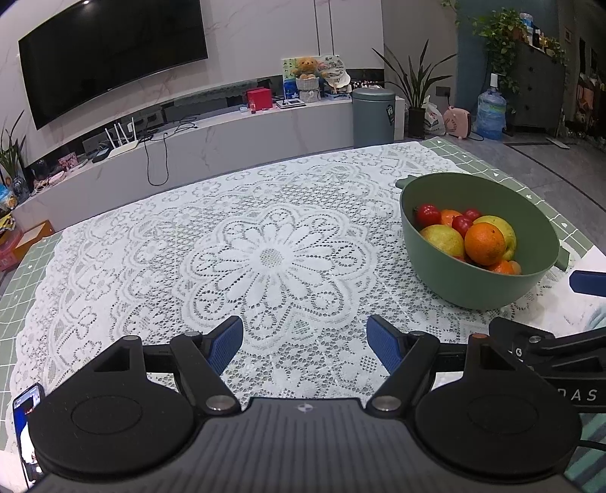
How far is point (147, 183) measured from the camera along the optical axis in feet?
4.717

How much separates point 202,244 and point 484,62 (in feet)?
9.219

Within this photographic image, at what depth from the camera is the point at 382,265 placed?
0.331 meters

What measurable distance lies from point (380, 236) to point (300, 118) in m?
1.375

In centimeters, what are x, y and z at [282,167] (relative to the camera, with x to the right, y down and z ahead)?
(-4.6, -17.8, 56.9)

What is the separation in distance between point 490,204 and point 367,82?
1777mm

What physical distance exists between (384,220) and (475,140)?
2.070 m

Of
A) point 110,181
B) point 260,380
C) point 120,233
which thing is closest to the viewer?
point 260,380

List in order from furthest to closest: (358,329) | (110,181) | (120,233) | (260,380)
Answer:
1. (110,181)
2. (120,233)
3. (358,329)
4. (260,380)

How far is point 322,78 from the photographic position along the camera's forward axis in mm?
1571

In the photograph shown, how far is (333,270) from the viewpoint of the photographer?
1.095 ft

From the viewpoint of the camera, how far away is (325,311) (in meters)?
0.288

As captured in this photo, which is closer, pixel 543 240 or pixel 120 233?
pixel 543 240

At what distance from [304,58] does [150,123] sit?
1.049 m

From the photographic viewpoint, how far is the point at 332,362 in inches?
9.59

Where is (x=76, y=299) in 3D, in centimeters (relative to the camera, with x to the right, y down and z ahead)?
(-34.9, 7.0, 32.5)

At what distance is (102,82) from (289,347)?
5.861 feet

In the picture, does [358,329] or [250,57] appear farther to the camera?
[250,57]

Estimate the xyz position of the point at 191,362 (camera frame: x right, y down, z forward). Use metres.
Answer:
(-0.033, 0.031, 0.073)

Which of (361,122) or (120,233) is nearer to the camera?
(120,233)

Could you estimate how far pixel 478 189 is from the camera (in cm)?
32.7

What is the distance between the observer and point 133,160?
1.325 metres

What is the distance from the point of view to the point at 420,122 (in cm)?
175.7
